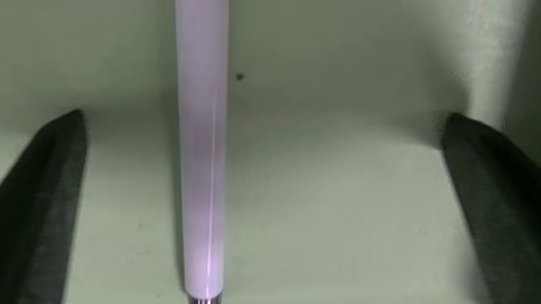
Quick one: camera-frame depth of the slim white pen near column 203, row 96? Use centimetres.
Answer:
11.5 centimetres.
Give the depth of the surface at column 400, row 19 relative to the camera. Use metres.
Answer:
0.111 metres.
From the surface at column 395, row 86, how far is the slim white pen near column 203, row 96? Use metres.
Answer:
0.036 metres.
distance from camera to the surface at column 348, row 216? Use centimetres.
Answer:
13.8 centimetres.
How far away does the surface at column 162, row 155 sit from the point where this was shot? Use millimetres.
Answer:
125 millimetres.
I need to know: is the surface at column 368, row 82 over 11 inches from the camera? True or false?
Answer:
False.
